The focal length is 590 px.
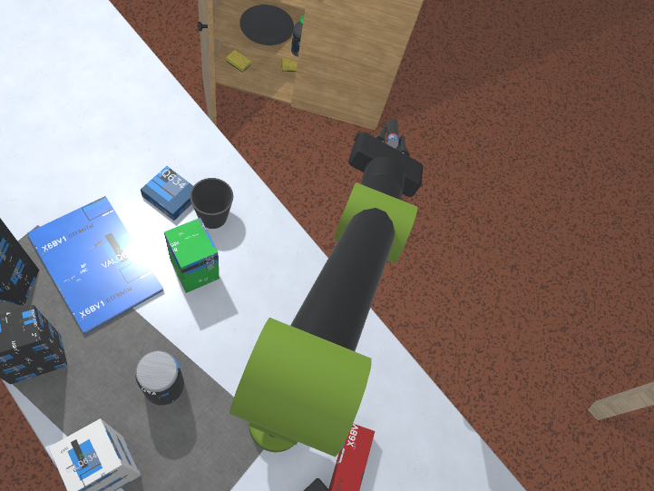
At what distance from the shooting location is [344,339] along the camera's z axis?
1.466 ft

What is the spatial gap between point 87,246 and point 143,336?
0.674 feet

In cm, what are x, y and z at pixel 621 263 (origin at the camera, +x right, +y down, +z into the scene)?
(118.8, 7.3, 237.7)

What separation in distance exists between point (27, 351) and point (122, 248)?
0.910ft

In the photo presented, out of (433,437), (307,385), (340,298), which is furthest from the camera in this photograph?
(433,437)

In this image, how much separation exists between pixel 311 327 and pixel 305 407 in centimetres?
7.1

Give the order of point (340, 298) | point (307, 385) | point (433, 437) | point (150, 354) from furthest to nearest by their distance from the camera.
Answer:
point (433, 437), point (150, 354), point (340, 298), point (307, 385)

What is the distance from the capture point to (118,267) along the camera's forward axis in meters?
1.096

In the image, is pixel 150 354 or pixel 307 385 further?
pixel 150 354

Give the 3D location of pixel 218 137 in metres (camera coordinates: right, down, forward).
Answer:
(-0.234, -0.232, 1.263)

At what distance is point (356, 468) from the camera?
3.229 ft

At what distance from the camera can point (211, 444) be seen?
1.001 m

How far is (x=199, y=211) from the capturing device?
1.094 metres

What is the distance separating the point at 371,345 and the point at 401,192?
0.449m

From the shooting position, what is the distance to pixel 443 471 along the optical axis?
103.9cm

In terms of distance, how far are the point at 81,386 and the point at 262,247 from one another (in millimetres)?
410

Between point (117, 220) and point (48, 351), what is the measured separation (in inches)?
11.84

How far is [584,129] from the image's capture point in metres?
2.652

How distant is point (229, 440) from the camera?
100.8 centimetres

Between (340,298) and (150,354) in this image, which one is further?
(150,354)

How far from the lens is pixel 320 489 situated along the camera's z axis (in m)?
0.975

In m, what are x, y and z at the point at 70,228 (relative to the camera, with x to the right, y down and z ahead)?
(-0.486, -0.033, 1.114)
